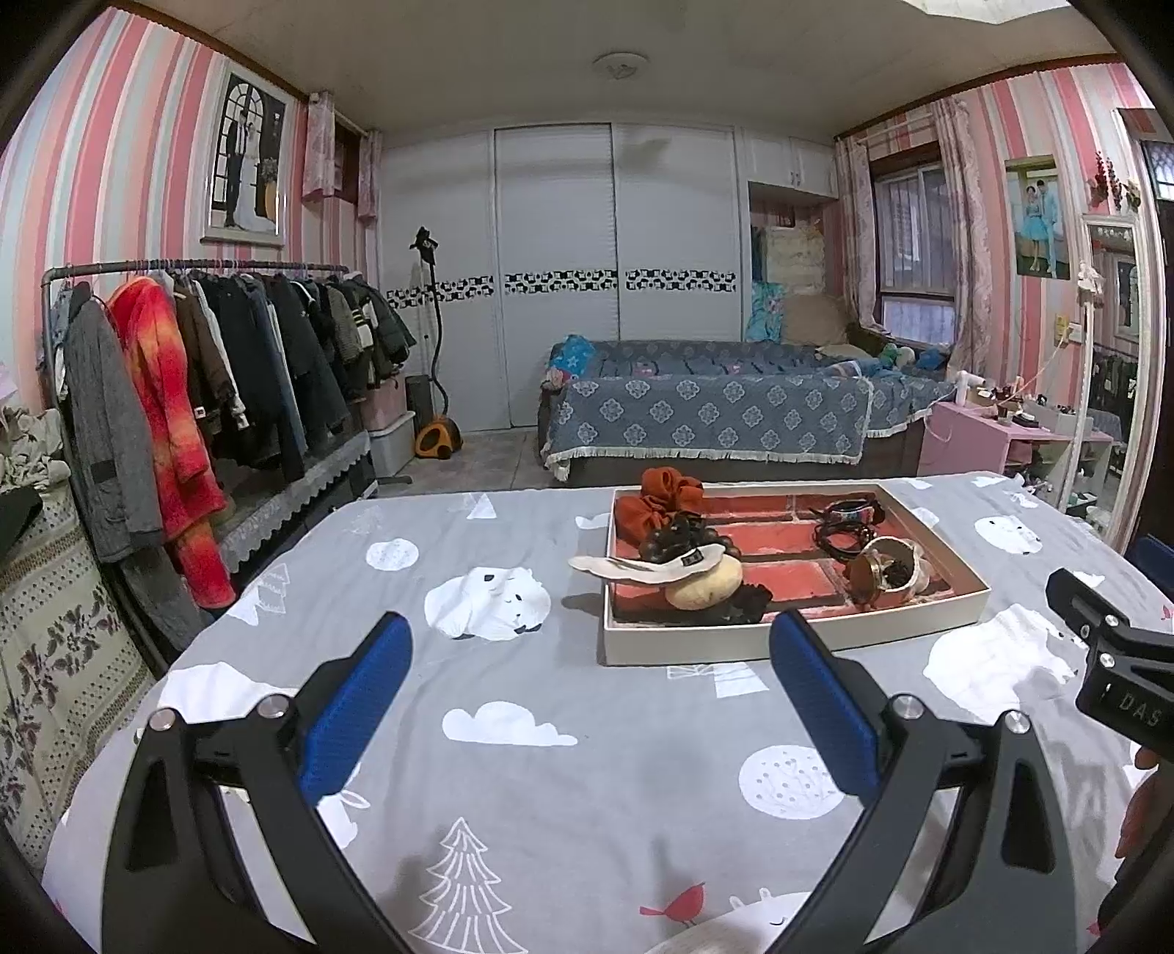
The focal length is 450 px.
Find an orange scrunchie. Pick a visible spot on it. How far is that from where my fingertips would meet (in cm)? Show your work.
Where the fingertips would meet: at (587, 599), depth ≈ 13.1 cm
Orange scrunchie: at (666, 492), depth ≈ 47.2 cm
Forward = object depth - fingertip depth = 47.2 - 13.1 = 34.1 cm
Right of the fingertips ≈ 8.3 cm
Down from the fingertips ≈ -2.4 cm
Straight-line distance = √(forward² + right² + down²) = √(34.1² + 8.3² + (-2.4)²) = 35.2 cm
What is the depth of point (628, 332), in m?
3.454
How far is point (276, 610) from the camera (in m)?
0.335
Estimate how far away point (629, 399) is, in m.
1.588
